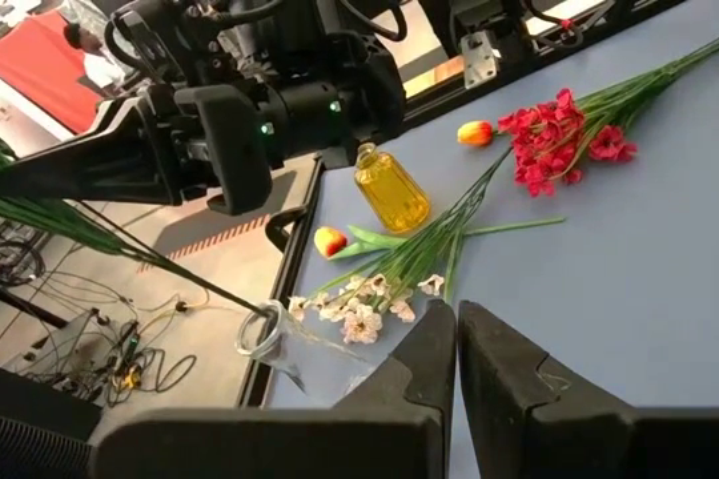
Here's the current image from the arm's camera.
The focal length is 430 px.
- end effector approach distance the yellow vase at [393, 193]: 39.6 centimeters
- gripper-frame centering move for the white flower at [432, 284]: 0.5 centimeters right, 13.7 centimeters down
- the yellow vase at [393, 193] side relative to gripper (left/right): left
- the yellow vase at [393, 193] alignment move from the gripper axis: 3.9 centimeters left, 6.2 centimeters down
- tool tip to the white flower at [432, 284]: 33.9 centimeters
